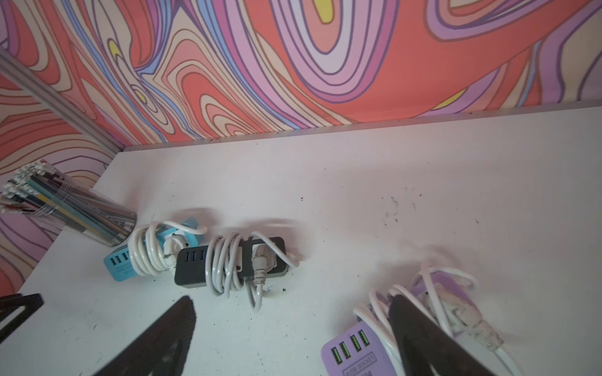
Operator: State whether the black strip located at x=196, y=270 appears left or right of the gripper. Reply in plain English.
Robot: Easy: left.
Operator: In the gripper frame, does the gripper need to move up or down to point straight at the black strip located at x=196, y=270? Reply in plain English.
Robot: Move down.
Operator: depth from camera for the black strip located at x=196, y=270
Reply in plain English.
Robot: Close to 11.8 in.
